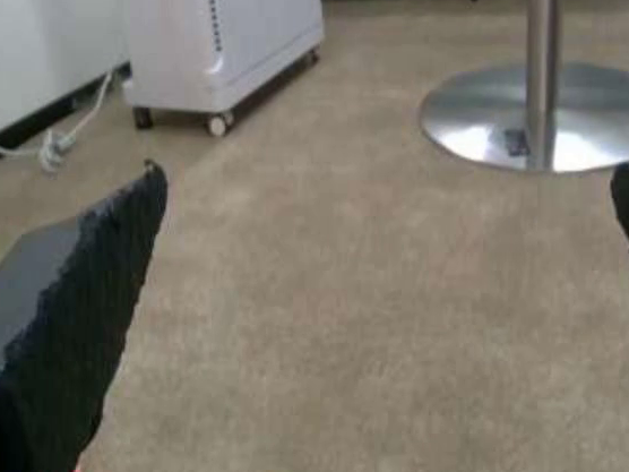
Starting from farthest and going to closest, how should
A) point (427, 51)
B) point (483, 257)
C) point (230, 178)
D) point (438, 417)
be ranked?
point (427, 51)
point (230, 178)
point (483, 257)
point (438, 417)

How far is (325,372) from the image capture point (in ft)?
2.337

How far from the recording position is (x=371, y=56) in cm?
172.3

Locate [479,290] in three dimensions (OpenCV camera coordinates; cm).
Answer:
(23.9, 5.8, 78.6)

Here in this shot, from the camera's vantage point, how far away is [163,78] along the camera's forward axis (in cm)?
136.7

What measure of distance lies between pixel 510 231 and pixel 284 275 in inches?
14.72

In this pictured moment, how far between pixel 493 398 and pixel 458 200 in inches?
15.68

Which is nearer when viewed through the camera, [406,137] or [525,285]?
[525,285]

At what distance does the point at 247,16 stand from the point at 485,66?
2.212ft

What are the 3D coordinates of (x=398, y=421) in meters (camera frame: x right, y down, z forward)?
(0.098, 0.159, 0.637)

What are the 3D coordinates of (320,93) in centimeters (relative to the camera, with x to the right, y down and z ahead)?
(1.8, -30.1, 152.1)

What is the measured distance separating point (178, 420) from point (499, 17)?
5.375ft

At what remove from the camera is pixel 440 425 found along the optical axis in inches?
24.48

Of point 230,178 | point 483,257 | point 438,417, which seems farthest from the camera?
point 230,178

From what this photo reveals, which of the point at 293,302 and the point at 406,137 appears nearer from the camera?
the point at 293,302

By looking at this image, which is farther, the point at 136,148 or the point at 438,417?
the point at 136,148

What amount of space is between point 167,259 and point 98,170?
1.479 ft

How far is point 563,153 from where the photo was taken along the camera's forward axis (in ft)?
3.378

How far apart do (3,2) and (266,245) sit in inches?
39.19

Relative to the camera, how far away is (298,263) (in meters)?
0.907

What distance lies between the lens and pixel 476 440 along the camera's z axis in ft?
1.966

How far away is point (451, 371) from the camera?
26.76 inches

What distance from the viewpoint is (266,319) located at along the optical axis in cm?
80.8
